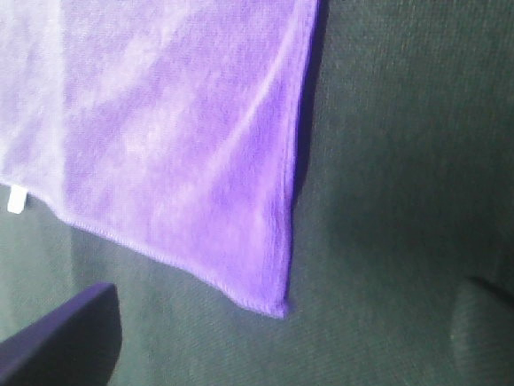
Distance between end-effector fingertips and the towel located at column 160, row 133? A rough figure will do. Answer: 14 centimeters in a straight line.
